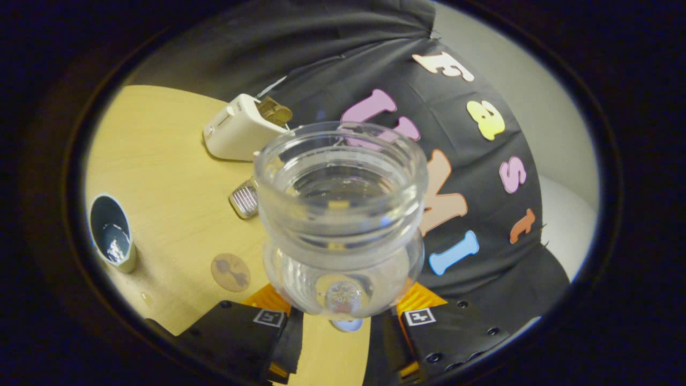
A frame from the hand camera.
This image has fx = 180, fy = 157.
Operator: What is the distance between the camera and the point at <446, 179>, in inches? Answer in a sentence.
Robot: The depth of the point at <446, 179> is 27.2 in.
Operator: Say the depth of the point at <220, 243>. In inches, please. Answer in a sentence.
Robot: In camera coordinates, the point at <220, 243> has a depth of 10.1 in.
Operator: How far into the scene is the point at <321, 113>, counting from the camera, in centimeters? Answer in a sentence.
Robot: The point at <321, 113> appears at a camera distance of 72.6 cm.
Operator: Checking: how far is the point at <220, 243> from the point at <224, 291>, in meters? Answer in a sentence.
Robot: The actual distance between the point at <220, 243> and the point at <224, 291> is close to 0.105 m.
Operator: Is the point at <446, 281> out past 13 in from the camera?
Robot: yep
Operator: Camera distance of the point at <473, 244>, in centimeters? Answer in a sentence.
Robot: The estimated depth of the point at <473, 244> from the camera is 69.8 cm.
